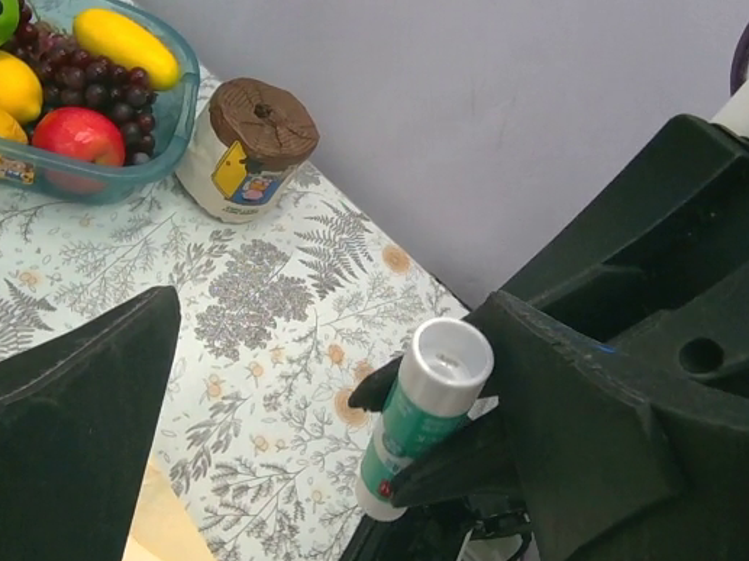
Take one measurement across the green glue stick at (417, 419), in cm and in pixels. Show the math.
Physical span ~ 1.6 cm
Opposite edges: (386, 404), (448, 435)
Span in the image = sqrt((448 - 386)**2 + (435 - 404)**2) = 69 px
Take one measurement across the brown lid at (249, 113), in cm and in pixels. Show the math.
Physical span ~ 11.1 cm
Opposite edges: (214, 94), (313, 149)
Span in the image = sqrt((313 - 214)**2 + (149 - 94)**2) = 113 px
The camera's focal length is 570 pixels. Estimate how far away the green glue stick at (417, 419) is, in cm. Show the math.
Distance from the camera = focal length * physical span / span in the image = 570 * 1.6 / 69 = 13.2 cm
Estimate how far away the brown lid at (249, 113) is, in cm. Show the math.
Distance from the camera = focal length * physical span / span in the image = 570 * 11.1 / 113 = 56.0 cm
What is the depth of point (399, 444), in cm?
14.0
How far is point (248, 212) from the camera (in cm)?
61.3
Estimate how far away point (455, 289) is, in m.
0.77
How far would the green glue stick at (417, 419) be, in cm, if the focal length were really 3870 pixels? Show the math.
Distance from the camera = focal length * physical span / span in the image = 3870 * 1.6 / 69 = 89.7 cm
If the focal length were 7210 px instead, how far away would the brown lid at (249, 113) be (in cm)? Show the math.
Distance from the camera = focal length * physical span / span in the image = 7210 * 11.1 / 113 = 708.2 cm
